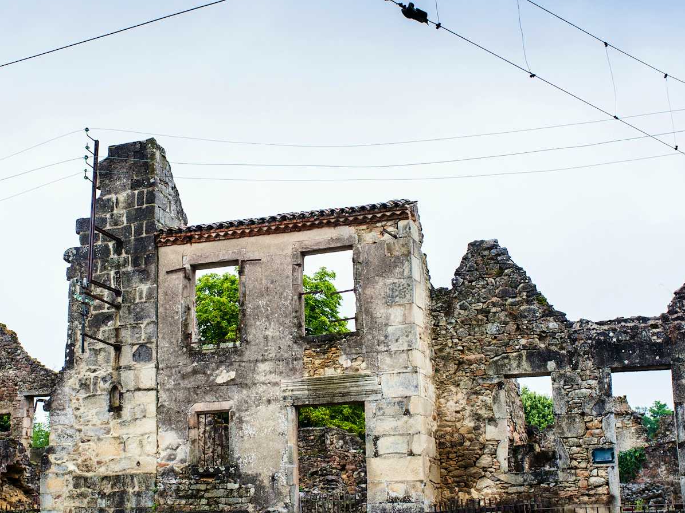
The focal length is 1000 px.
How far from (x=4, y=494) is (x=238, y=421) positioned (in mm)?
10143

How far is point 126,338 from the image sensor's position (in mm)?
19561

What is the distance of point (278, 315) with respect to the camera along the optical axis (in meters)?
18.8

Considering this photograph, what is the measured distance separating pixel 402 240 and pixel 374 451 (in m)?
3.89

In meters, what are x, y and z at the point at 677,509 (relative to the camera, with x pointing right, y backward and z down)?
(6.25, -19.23, 4.75)

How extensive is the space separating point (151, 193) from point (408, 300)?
5.74 m

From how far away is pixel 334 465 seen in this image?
26997 millimetres

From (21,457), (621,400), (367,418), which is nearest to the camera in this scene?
(367,418)

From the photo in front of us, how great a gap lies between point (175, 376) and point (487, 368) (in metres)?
5.97

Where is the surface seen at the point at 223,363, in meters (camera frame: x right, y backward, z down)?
(-2.26, -18.86, 2.03)

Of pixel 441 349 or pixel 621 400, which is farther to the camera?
pixel 621 400

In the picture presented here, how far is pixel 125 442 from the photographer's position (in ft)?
62.4

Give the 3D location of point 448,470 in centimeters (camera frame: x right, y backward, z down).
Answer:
(200, -1911, 406)

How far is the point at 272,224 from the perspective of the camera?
62.6 ft

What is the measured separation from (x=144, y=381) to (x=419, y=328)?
17.8ft

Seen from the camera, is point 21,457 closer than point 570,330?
No

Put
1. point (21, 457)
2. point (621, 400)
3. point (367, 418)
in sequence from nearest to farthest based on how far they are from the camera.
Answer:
point (367, 418) → point (21, 457) → point (621, 400)

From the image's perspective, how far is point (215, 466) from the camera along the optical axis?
1841cm

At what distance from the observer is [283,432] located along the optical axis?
18.2 meters

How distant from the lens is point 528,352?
19.2 metres

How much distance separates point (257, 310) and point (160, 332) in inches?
81.5

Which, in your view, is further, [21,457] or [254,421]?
[21,457]

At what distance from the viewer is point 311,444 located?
2737 cm
